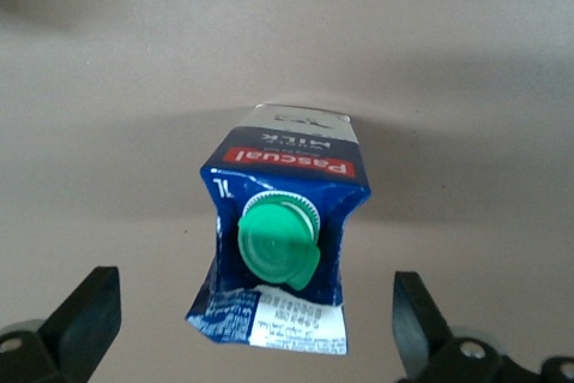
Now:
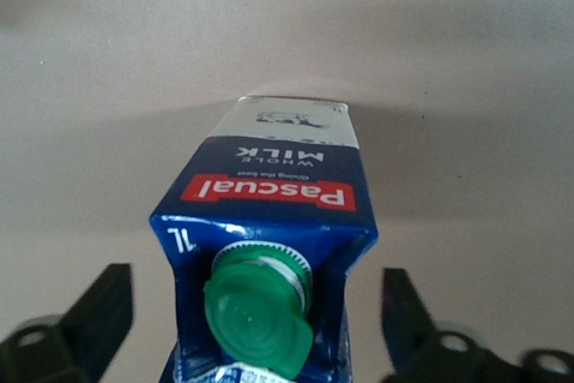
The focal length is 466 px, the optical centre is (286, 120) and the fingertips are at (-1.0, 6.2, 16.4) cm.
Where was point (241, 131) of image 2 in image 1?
[263, 124]
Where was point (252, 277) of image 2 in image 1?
[275, 214]
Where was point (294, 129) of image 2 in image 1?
[306, 126]
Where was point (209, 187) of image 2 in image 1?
[243, 155]
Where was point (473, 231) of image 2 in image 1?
[455, 236]
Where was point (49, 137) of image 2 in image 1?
[87, 128]
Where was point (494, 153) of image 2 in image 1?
[475, 168]
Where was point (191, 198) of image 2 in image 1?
[230, 160]
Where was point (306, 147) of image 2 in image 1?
[316, 138]
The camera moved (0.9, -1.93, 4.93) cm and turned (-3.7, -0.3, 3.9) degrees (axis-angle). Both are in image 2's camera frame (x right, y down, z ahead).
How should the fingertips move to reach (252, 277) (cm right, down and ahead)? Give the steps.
In image 1: (275, 214)
Lens distortion: small
With the camera's turn undone = (275, 214) rotated by (3.7, 0.3, -3.9) degrees = (283, 183)
Parallax in y = 183 - 277 = -94 px
Pixels from centre = 183 - 120 = 63 px
Depth = (focal length * move down - pixels from centre * move ahead) / parallax = (466 * (-1.93) - 63 * 4.93) / (-94) = (-899.38 - 310.59) / (-94) = -1209.97 / (-94) = 12.9 cm
Right of the camera = (x - centre x) * depth / focal length = (252 - 286) * 12.9 / 466 = -0.9 cm
Down from the camera = (y - centre y) * depth / focal length = (277 - 120) * 12.9 / 466 = 4.3 cm
Offset = (right, down, depth) - fingertips = (-0.9, 4.3, 12.9) - (-1.0, 6.2, 16.4) = (0.1, -1.9, -3.5) cm
If I closed now, would that point be between the fingertips? no
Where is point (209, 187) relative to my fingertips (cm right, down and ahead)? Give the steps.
In image 1: (243, 155)
Lens distortion: small
With the camera's turn undone = (243, 155) rotated by (3.7, 0.3, -3.9) degrees = (247, 128)
Parallax in y = 128 - 187 = -59 px
Pixels from centre = 128 - 120 = 8 px
Depth = (focal length * move down - pixels from centre * move ahead) / parallax = (466 * (-1.93) - 8 * 4.93) / (-59) = (-899.38 - 39.44) / (-59) = -938.82 / (-59) = 15.9 cm
Right of the camera = (x - centre x) * depth / focal length = (209 - 286) * 15.9 / 466 = -2.6 cm
Down from the camera = (y - centre y) * depth / focal length = (187 - 120) * 15.9 / 466 = 2.3 cm
Offset = (right, down, depth) - fingertips = (-2.6, 2.3, 15.9) - (-1.0, 6.2, 16.4) = (-1.6, -3.9, -0.5) cm
If I closed now, would that point be between the fingertips? no
